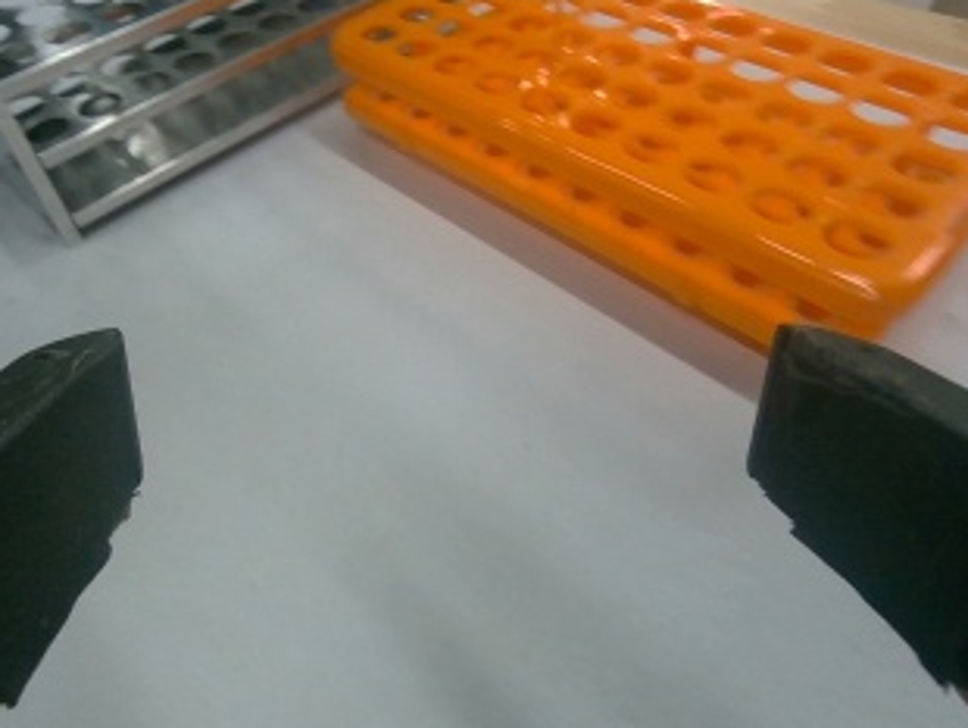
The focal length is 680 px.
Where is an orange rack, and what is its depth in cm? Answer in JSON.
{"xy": [732, 160], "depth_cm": 21.7}
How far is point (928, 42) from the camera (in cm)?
38.1
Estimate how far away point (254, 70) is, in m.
0.312
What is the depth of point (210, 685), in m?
0.174
